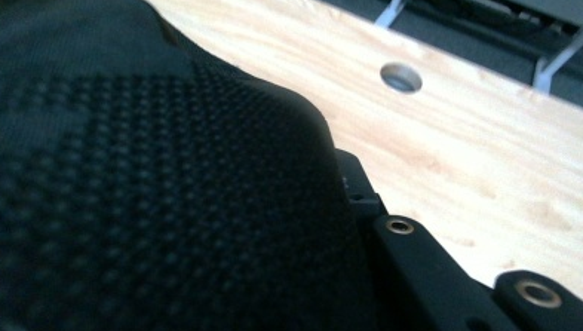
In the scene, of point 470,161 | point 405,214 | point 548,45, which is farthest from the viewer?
point 548,45

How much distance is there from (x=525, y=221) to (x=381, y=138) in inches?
5.63

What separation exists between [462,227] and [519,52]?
5.714 ft

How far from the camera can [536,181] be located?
0.309m

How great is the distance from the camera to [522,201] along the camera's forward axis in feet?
0.962

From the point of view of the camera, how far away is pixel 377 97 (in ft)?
1.131

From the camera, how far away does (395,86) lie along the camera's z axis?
36.0 centimetres

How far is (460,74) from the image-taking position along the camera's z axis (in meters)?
0.390

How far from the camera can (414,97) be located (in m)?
0.354

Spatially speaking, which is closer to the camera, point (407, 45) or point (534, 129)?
point (534, 129)

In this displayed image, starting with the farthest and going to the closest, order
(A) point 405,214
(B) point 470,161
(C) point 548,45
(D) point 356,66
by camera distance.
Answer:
(C) point 548,45, (D) point 356,66, (B) point 470,161, (A) point 405,214

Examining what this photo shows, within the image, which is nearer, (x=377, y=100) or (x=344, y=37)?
(x=377, y=100)

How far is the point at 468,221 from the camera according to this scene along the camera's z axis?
0.273m

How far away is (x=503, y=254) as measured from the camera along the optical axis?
26.0cm

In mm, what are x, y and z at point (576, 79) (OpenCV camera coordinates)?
(1338, -405, 1500)

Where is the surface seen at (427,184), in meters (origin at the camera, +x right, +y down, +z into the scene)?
(0.122, 0.017, 0.289)

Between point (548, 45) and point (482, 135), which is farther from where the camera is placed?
point (548, 45)

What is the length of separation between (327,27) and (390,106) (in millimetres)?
143

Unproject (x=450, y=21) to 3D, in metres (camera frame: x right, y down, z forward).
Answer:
(0.819, -0.744, 1.646)

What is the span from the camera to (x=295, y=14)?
16.26 inches

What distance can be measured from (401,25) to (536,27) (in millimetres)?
784

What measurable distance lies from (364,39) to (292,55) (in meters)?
0.103

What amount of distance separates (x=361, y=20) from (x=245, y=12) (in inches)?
6.02
